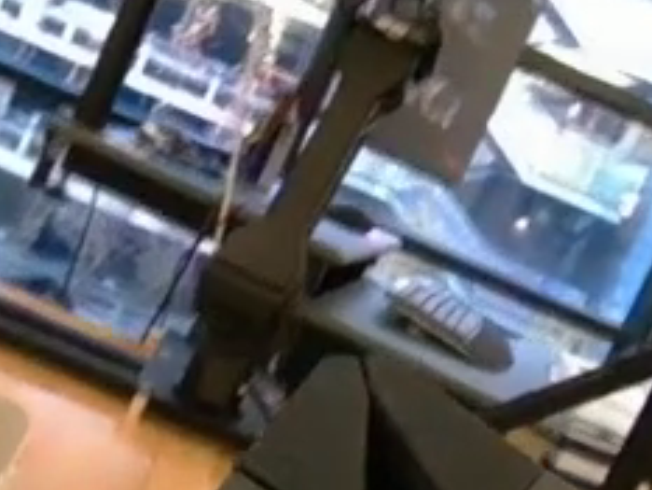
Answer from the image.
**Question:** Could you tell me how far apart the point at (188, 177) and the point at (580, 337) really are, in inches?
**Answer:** Somewhere around 116.2 in.

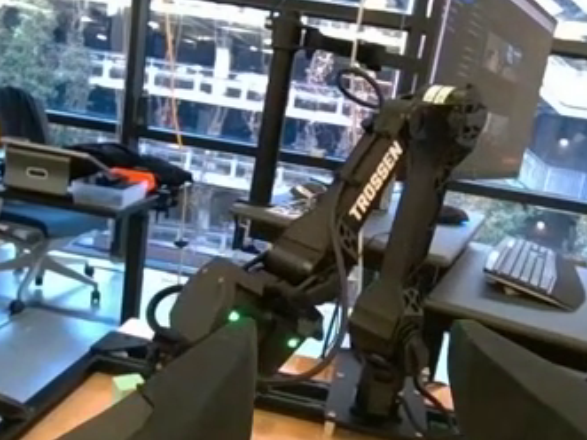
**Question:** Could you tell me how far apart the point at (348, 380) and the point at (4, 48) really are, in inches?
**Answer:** Somewhere around 143.0 in.

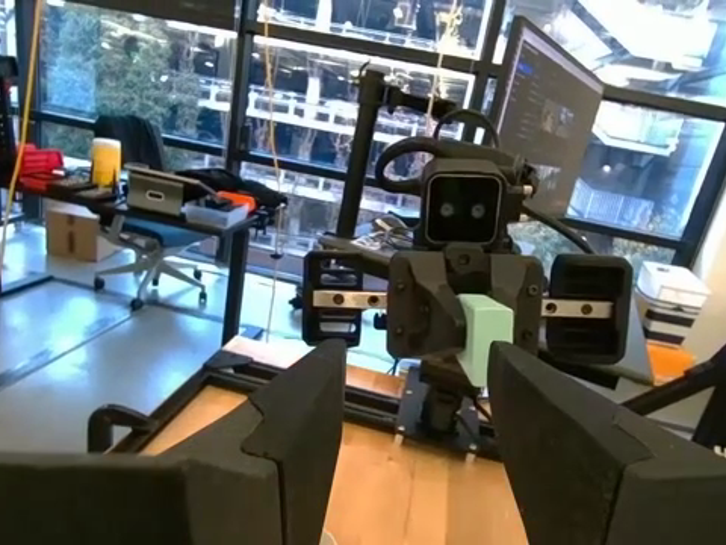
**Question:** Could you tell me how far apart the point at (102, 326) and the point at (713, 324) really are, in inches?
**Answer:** Somewhere around 142.6 in.

